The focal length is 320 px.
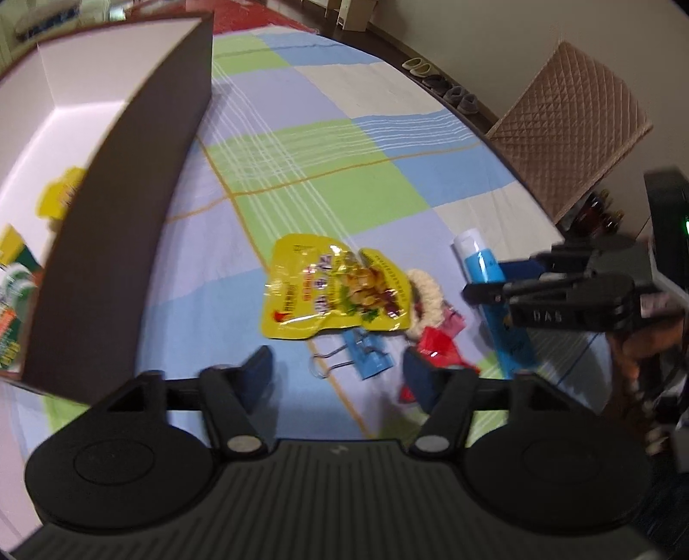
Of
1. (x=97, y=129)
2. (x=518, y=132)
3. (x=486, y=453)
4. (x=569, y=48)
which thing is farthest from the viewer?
(x=518, y=132)

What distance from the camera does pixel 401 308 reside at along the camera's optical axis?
219 mm

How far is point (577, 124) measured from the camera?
744 mm

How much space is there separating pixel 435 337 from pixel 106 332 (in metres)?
0.203

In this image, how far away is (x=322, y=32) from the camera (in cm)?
216.0

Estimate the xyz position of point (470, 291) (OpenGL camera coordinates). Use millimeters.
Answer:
(104, -15, -238)

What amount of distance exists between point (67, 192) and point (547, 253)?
1.381 ft

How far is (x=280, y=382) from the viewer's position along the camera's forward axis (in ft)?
0.656

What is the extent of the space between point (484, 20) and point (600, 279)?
235.7cm

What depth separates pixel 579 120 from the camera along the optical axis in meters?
0.735

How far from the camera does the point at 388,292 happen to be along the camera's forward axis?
0.223m

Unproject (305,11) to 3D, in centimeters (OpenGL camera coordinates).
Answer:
(-33.2, 263.9, -243.1)

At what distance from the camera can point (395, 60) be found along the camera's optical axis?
2.106 m

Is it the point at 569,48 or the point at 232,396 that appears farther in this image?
the point at 569,48

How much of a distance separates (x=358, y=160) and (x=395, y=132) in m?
0.080

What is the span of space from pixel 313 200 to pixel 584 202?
1.963 meters

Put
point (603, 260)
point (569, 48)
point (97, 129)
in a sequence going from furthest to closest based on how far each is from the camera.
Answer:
point (569, 48) > point (97, 129) > point (603, 260)

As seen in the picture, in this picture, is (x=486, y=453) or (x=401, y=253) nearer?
(x=486, y=453)

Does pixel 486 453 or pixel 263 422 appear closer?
pixel 486 453

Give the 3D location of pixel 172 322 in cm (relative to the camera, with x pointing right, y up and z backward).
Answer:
(-11.5, -3.4, -20.0)

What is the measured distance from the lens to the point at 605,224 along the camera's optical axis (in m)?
1.400

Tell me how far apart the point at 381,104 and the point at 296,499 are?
16.88 inches

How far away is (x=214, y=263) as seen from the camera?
228 mm
